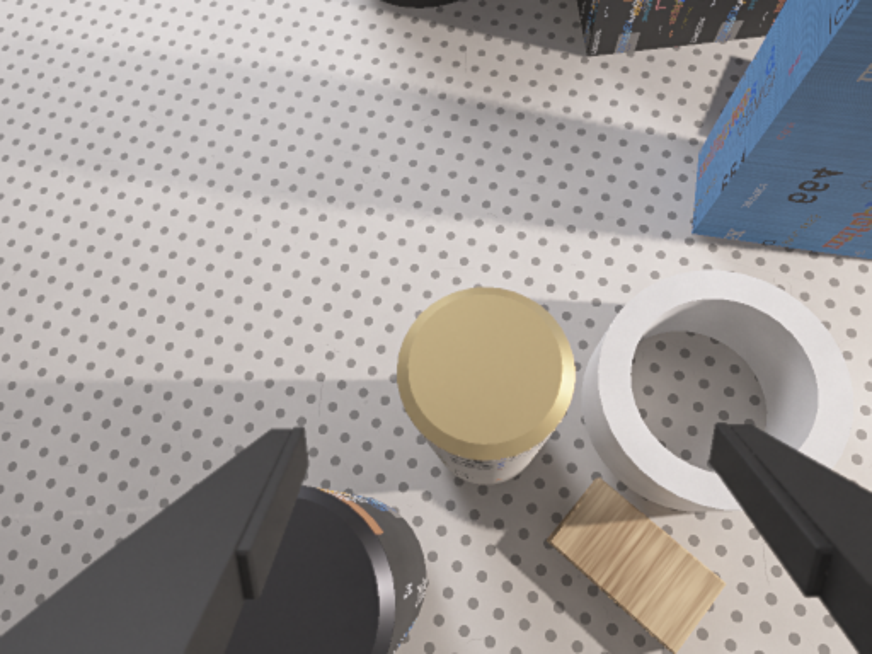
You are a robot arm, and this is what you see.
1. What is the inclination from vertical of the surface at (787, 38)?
0°
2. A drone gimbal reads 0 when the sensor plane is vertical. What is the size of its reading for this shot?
72°
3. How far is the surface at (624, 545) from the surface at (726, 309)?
0.12 m
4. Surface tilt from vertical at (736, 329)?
0°
